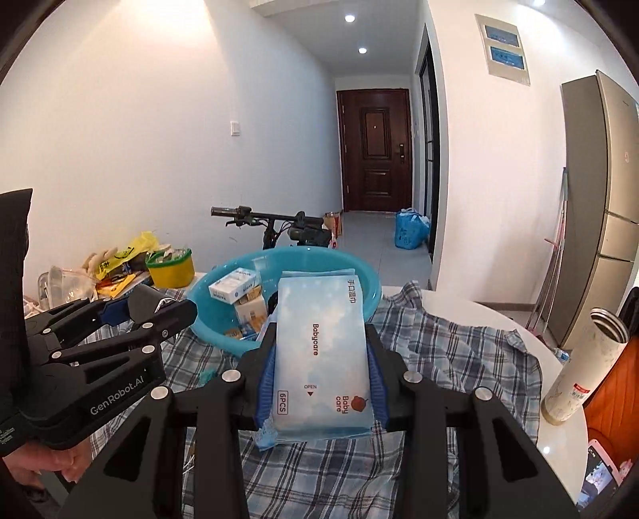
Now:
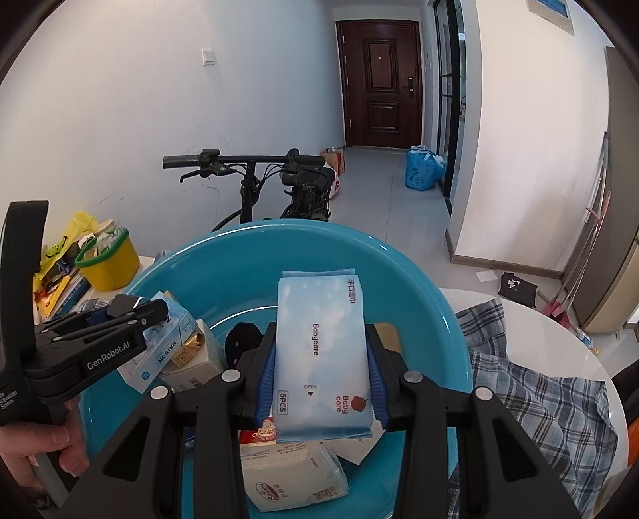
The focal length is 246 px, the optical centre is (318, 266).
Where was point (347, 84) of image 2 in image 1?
[345, 152]
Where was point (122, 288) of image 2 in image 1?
[182, 287]
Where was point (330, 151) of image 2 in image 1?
[328, 215]
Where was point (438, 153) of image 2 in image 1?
[425, 214]
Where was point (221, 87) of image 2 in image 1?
[243, 155]
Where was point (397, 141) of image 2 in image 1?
[390, 205]
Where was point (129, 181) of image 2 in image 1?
[174, 221]
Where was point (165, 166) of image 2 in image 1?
[212, 214]
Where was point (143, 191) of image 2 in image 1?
[183, 231]
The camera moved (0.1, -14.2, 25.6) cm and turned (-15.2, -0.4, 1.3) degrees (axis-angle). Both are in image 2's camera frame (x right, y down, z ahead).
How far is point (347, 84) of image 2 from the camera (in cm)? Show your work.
In image 1: (345, 152)
Lens distortion: too large to triangulate
Depth by eye ≈ 293.8 cm
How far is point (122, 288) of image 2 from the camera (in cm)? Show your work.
In image 1: (182, 287)
Lens distortion: too large to triangulate
Depth by eye ≈ 37.0 cm
